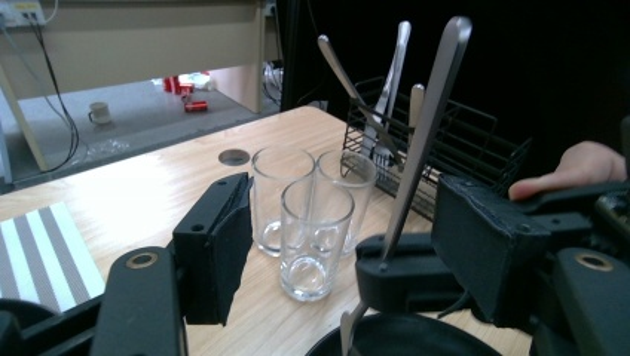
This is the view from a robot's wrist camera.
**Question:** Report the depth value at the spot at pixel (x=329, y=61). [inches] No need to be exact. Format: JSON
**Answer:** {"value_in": 15}

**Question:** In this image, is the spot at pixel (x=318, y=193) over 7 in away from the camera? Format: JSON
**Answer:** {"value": true}

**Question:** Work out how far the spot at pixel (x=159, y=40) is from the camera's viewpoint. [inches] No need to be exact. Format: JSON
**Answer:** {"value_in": 59}

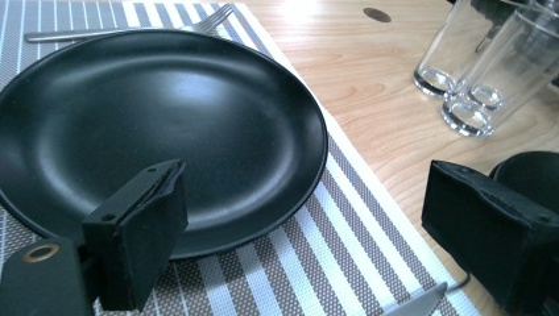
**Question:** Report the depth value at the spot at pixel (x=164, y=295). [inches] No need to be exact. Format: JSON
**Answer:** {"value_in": 6}

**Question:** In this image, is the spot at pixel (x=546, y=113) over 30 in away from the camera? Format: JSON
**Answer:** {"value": false}

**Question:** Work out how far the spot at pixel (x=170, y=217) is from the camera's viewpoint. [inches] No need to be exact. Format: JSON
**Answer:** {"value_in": 3}

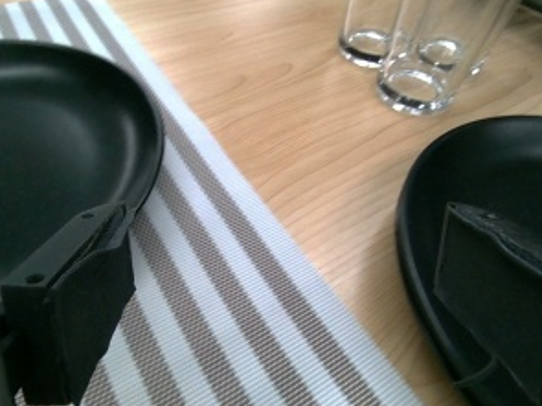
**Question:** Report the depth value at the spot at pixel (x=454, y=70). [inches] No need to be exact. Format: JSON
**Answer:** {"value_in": 10}

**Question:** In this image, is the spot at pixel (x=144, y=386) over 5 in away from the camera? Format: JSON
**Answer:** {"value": true}

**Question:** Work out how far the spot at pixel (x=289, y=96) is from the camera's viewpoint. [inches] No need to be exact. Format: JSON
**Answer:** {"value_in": 12}

